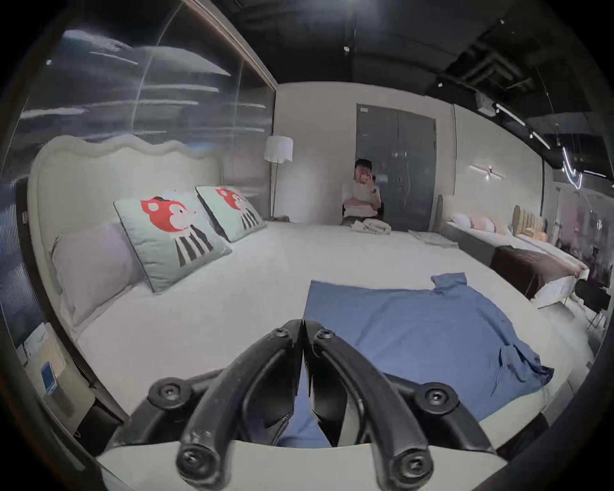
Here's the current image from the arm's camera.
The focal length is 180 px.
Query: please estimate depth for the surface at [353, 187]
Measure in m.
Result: 1.871m
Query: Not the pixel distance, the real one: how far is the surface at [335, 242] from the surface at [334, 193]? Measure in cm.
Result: 203.5cm
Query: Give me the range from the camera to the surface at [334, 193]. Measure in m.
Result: 2.853m
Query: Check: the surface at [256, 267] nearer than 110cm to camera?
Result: yes
